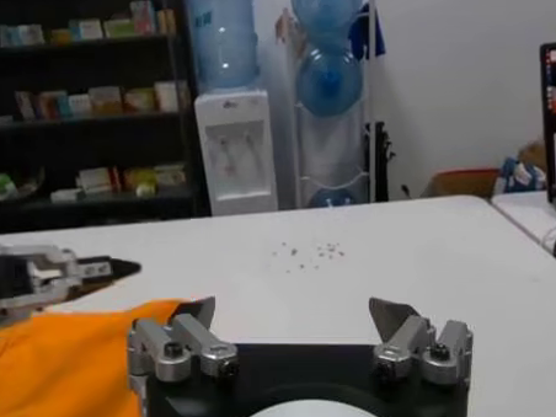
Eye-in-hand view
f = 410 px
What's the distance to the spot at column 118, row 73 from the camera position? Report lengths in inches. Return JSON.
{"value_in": 76.6}
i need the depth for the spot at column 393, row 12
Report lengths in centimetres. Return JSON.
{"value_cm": 186.3}
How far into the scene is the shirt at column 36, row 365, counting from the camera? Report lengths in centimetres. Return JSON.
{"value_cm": 42.7}
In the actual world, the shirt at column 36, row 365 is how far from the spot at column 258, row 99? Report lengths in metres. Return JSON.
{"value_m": 1.356}
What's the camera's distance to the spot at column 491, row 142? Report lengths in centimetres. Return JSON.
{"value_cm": 207.5}
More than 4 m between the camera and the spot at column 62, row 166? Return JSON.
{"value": false}
